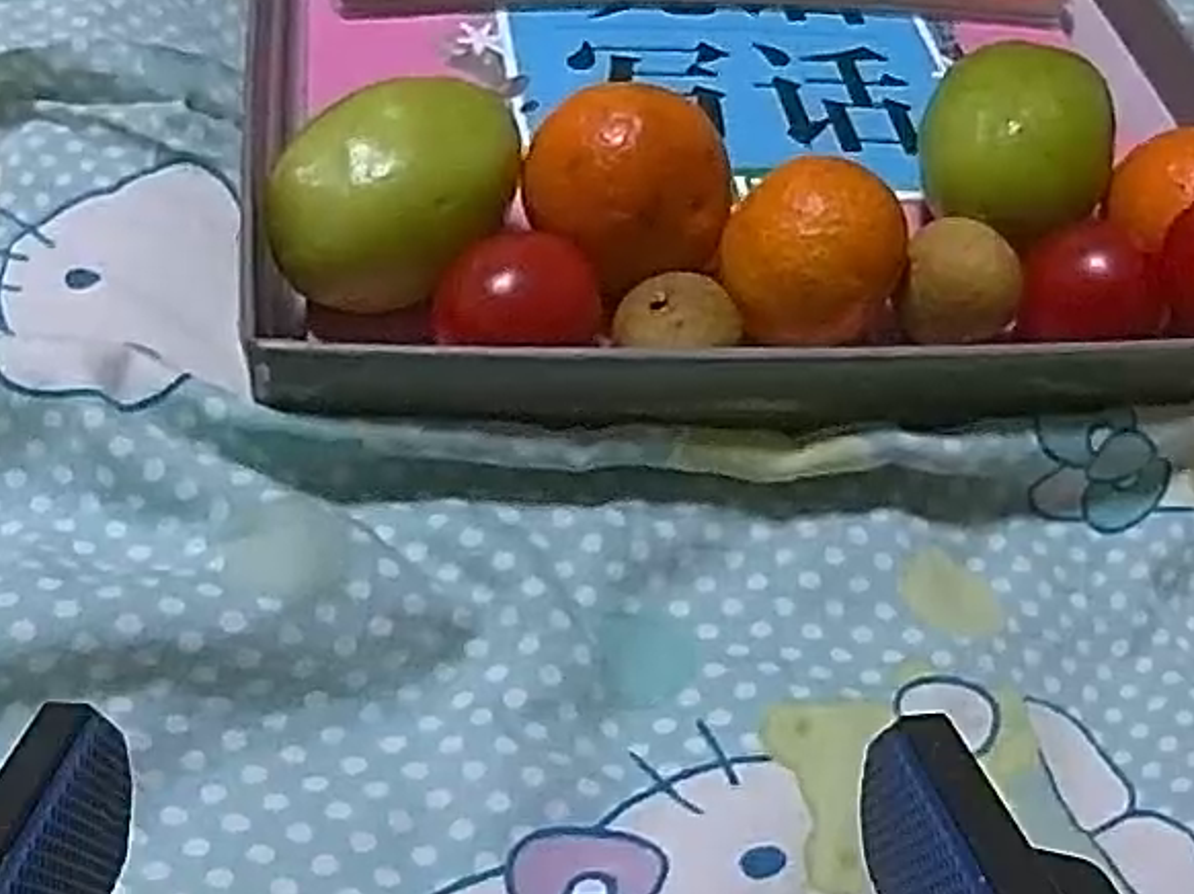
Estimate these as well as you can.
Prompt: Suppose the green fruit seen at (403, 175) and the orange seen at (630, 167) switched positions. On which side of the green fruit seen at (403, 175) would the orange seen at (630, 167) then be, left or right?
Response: Left.

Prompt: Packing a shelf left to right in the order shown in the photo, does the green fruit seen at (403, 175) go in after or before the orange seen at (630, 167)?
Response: Before.

